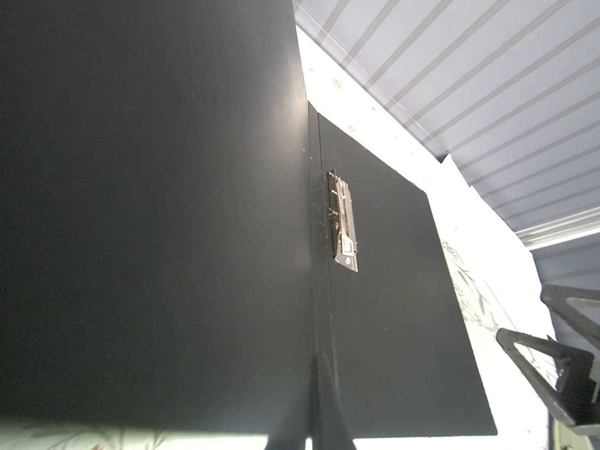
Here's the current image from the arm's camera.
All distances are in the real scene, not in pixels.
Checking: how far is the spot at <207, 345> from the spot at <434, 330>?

roughly 0.227 m

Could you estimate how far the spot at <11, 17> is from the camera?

roughly 0.097 m

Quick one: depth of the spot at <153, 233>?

roughly 0.104 m

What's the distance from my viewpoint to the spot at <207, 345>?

roughly 0.105 m

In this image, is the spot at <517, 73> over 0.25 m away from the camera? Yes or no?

yes

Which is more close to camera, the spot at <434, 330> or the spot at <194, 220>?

the spot at <194, 220>

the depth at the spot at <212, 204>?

roughly 0.123 m

